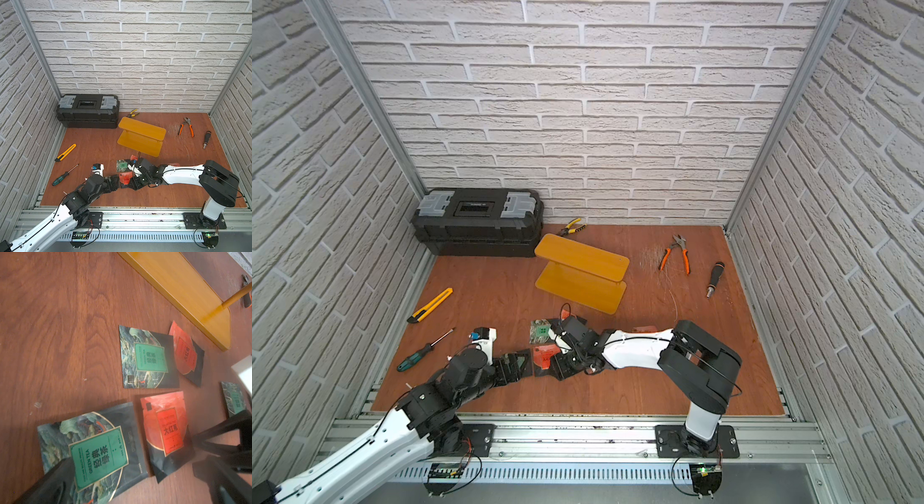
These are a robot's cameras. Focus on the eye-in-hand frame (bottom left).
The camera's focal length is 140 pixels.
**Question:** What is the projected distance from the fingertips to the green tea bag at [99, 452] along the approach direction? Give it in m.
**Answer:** 0.030

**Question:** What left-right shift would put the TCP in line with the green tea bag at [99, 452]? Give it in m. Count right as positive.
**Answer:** -0.040

